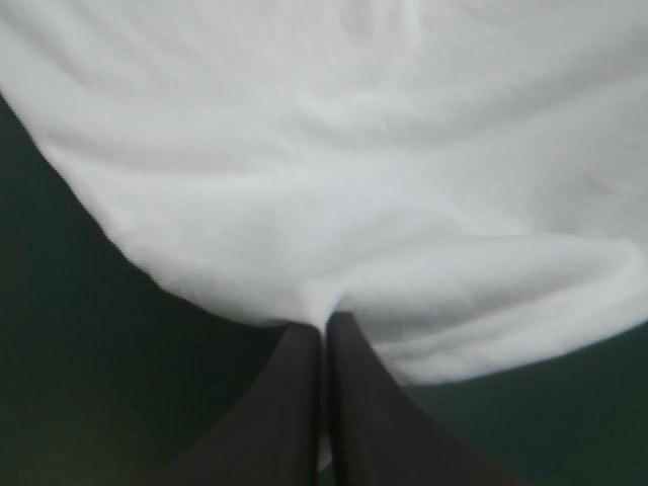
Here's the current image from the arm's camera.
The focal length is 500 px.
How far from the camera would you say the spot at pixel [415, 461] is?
Close to 2.5 inches.
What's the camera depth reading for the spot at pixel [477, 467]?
The depth is 2.4 inches.
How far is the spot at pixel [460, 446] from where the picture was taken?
I'd say 2.6 inches.
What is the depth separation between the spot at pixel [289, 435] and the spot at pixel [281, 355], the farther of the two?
1.0 inches.
